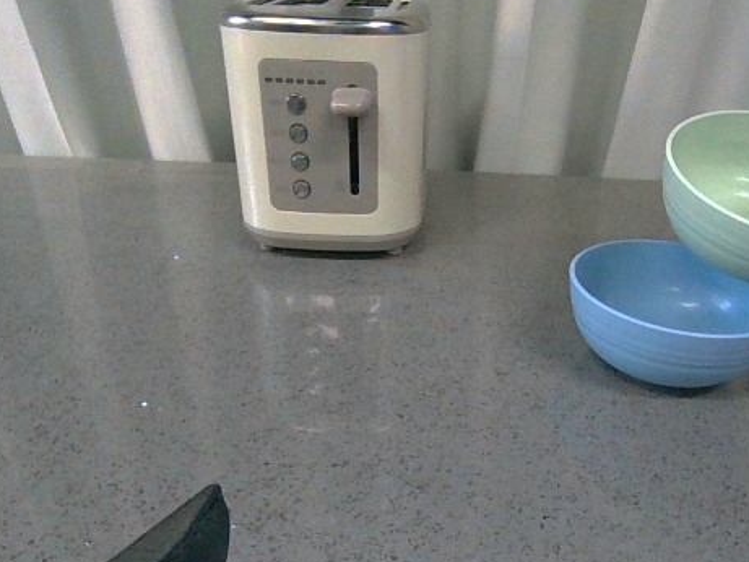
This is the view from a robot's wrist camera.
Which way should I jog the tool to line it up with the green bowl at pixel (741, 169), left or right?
Right
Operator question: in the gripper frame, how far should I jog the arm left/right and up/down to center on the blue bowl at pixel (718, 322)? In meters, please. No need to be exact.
Right: 0.18 metres; down: 0.12 metres
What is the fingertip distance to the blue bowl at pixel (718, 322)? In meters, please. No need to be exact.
~0.38 metres
